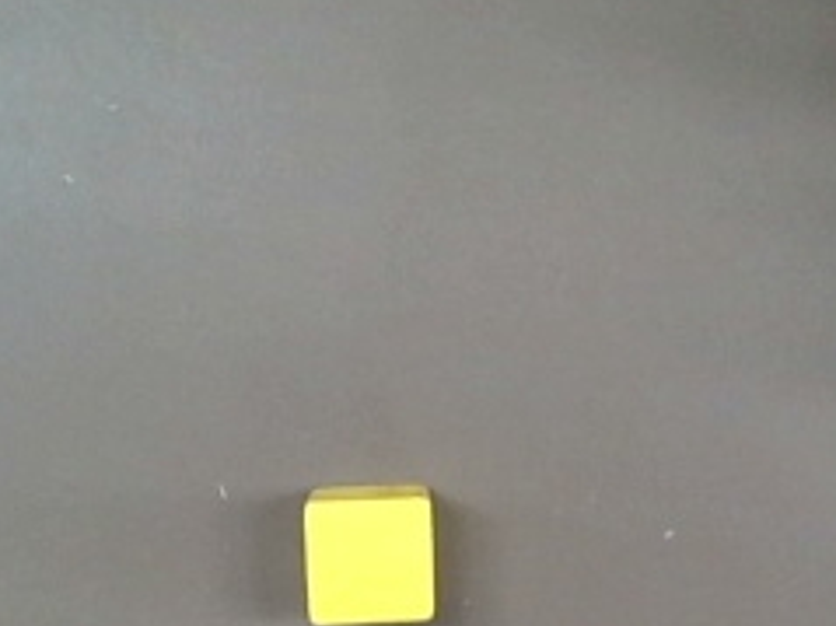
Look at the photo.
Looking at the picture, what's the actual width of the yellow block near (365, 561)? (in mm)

51 millimetres

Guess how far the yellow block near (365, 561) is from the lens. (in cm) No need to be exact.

53 centimetres

